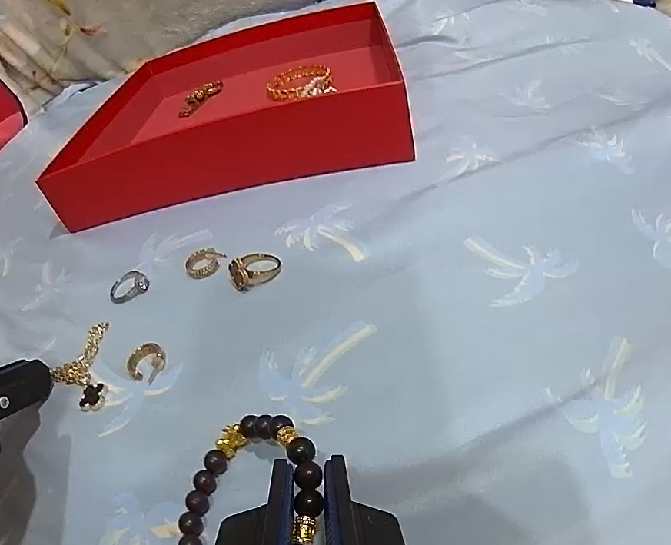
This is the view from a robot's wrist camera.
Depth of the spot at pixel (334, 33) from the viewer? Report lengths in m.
0.427 metres.
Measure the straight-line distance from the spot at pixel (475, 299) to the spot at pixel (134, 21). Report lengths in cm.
61.2 centimetres.
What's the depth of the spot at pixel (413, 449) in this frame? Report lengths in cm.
14.0 centimetres.
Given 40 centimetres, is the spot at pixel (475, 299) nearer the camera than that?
Yes.
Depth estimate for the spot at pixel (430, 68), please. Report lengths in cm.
36.7 centimetres.
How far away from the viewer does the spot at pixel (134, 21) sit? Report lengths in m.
0.551 metres.
